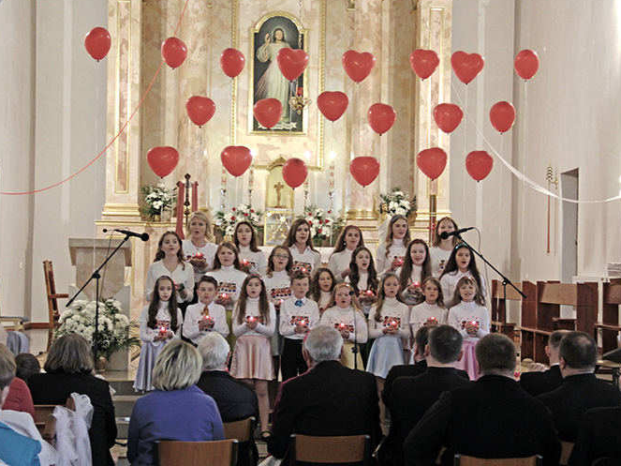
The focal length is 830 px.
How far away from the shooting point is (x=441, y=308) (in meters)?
7.39

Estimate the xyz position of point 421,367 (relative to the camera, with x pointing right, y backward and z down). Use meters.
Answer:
(0.68, -5.07, 0.82)

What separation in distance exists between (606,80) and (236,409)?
8522 mm

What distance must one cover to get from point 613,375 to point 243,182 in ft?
31.2

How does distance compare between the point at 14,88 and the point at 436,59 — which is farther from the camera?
the point at 14,88

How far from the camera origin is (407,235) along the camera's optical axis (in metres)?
8.63

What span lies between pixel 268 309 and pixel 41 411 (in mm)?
2834

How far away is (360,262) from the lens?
798 centimetres

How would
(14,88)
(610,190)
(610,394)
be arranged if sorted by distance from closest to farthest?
(610,394), (610,190), (14,88)

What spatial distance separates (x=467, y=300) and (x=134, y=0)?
30.8 ft

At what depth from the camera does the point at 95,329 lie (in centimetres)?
793

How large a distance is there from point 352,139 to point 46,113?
5378 mm

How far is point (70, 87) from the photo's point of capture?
14651mm

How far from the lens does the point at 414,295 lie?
761 cm

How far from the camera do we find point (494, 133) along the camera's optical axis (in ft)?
49.0

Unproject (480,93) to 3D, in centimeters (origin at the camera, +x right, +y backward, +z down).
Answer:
(306, -1496, -251)

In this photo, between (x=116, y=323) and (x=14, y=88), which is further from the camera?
(x=14, y=88)

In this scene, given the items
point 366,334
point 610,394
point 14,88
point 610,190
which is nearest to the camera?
point 610,394

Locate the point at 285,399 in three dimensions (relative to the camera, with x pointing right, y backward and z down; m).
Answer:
(-0.13, -4.40, 0.88)

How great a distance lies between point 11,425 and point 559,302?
25.6 feet

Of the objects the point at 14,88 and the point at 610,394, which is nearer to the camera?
the point at 610,394

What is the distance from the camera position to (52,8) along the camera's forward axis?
47.9 ft

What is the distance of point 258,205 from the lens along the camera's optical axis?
1498 cm
